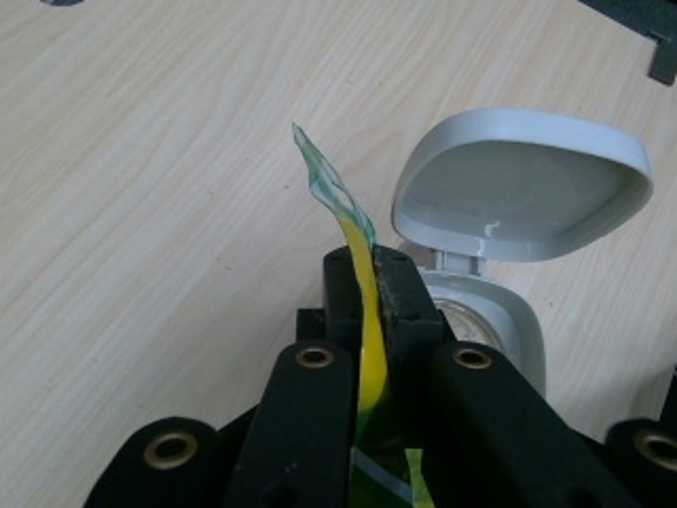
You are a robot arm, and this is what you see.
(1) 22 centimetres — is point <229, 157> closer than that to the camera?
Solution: no
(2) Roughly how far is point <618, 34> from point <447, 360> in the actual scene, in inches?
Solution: 17.1 inches
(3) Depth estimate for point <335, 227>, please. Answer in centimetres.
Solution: 30.3 centimetres
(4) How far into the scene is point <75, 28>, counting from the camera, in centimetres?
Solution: 32.8 centimetres
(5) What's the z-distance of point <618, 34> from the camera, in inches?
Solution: 15.4 inches
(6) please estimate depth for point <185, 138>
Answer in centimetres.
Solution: 31.0 centimetres
